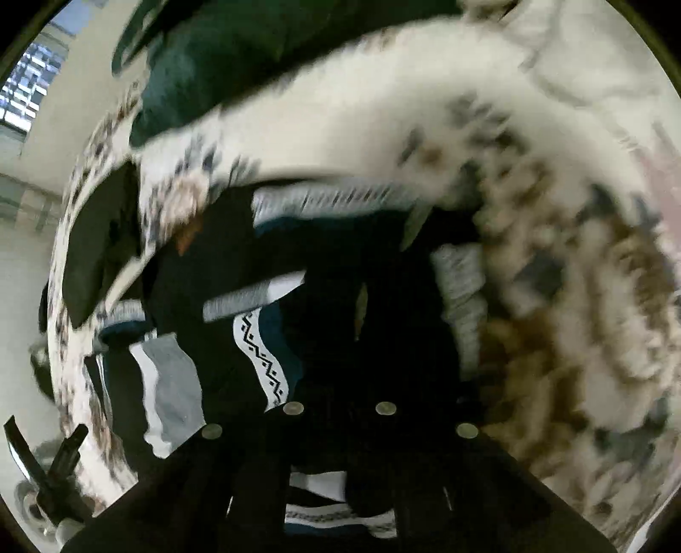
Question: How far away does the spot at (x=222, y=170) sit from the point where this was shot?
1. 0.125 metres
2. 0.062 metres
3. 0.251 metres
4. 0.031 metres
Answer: 3

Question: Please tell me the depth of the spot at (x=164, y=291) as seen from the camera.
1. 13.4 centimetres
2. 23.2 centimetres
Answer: 2

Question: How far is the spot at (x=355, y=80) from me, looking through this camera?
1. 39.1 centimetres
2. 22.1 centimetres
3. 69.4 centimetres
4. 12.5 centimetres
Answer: 2

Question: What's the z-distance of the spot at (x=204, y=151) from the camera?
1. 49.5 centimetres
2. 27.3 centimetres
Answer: 2

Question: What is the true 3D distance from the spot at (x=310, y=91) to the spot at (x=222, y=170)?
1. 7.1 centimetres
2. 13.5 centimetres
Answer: 2

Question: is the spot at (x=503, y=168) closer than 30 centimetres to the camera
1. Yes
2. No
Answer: 1

